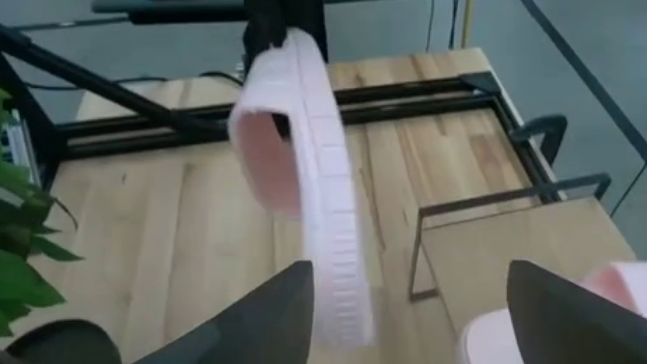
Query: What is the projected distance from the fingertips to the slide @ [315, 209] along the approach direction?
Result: Roughly 10.8 cm.
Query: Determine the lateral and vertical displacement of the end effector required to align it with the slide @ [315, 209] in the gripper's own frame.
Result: Left by 4.0 cm, down by 2.7 cm.
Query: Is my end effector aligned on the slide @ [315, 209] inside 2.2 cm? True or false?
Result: False.
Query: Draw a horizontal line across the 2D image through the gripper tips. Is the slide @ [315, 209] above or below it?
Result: Above.
